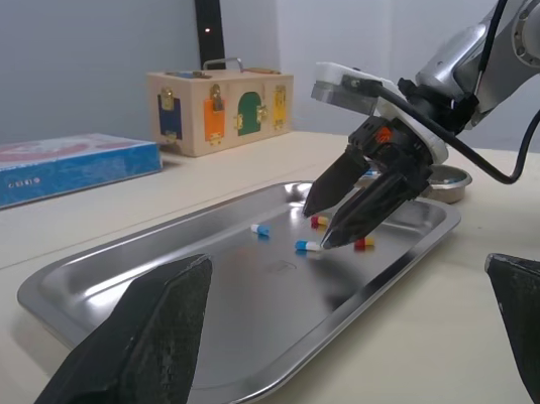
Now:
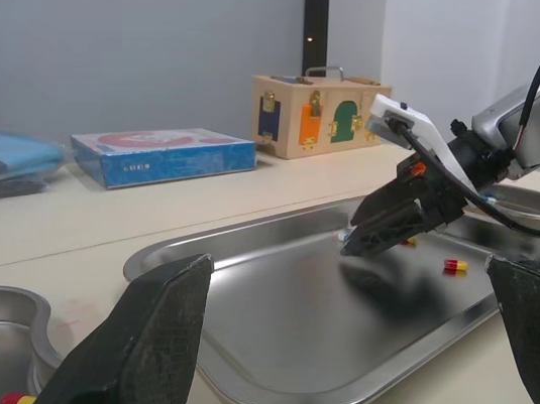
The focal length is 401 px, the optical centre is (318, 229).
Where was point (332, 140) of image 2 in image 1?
[239, 133]
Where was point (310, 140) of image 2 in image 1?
[216, 135]
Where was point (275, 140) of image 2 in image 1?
[179, 138]
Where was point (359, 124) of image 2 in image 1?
[265, 114]
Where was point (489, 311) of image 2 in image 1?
[394, 277]
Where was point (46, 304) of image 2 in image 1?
out of view
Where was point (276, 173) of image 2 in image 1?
[184, 173]
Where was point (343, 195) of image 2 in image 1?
[255, 187]
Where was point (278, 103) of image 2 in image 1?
[177, 100]
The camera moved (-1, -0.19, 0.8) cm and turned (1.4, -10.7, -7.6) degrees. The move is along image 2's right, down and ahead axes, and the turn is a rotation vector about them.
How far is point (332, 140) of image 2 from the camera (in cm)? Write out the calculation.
Same point in image 1: (239, 133)
Lens distortion: small
With the camera's turn undone = (239, 133) rotated by (-1.4, 10.7, 7.6) degrees = (327, 140)
Disparity in x = 327 - 332 = -5 px, too small to triangulate
Estimated depth ≈ 77.9 cm
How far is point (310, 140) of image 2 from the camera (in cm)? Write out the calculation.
Same point in image 1: (216, 135)
Lens distortion: small
With the camera's turn undone = (216, 135) rotated by (-1.4, 10.7, 7.6) degrees = (305, 140)
Disparity in x = 305 - 310 = -5 px, too small to triangulate
Estimated depth ≈ 73.3 cm
